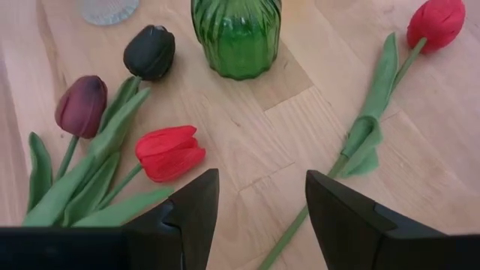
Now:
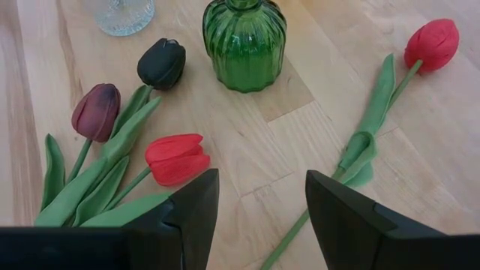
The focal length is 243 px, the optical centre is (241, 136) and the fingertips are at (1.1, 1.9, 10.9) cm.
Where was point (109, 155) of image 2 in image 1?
[97, 151]
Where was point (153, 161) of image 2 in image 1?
[144, 156]
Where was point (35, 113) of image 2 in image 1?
[17, 111]
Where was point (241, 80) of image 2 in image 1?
[235, 67]
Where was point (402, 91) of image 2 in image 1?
[405, 72]
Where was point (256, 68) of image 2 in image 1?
[250, 53]
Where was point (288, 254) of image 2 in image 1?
[291, 247]
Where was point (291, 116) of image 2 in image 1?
[289, 103]
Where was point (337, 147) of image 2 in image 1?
[339, 133]
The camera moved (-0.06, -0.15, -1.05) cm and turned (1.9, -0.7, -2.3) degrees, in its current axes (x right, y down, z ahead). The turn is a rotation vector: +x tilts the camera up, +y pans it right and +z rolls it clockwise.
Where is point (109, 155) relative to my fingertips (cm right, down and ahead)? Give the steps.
Match in image 1: (97, 151)
Lens distortion: small
Corrected for the turn = (97, 151) rotated by (-1.9, 0.7, 2.3) degrees = (100, 153)
Disparity in x = 100 − 109 = -9 px, too small to triangulate
Estimated depth ≈ 17.7 cm
Right of the camera = (x − centre x) × depth / focal length = (109 − 241) × 17.7 / 243 = -9.6 cm
Down from the camera = (y − centre y) × depth / focal length = (155 − 136) × 17.7 / 243 = 1.4 cm
Offset = (right, down, depth) − fingertips = (-9.6, 1.4, 17.7) − (1.1, 1.9, 10.9) = (-10.7, -0.5, 6.8) cm
Between the fingers? no
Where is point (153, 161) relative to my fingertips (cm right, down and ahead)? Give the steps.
Match in image 1: (144, 156)
Lens distortion: small
Corrected for the turn = (144, 156) rotated by (-1.9, 0.7, 2.3) degrees = (146, 160)
Disparity in x = 146 − 153 = -7 px, too small to triangulate
Estimated depth ≈ 16.4 cm
Right of the camera = (x − centre x) × depth / focal length = (153 − 241) × 16.4 / 243 = -5.9 cm
Down from the camera = (y − centre y) × depth / focal length = (161 − 136) × 16.4 / 243 = 1.7 cm
Offset = (right, down, depth) − fingertips = (-5.9, 1.7, 16.4) − (1.1, 1.9, 10.9) = (-7.0, -0.2, 5.5) cm
Between the fingers? no
